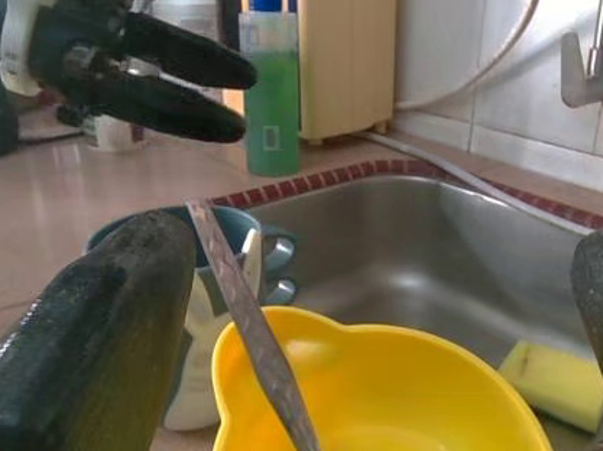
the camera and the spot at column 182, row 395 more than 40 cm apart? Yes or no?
no
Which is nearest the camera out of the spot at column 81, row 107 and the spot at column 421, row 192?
The spot at column 81, row 107.
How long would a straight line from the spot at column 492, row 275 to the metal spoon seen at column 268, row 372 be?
Straight line: 47.7 cm.
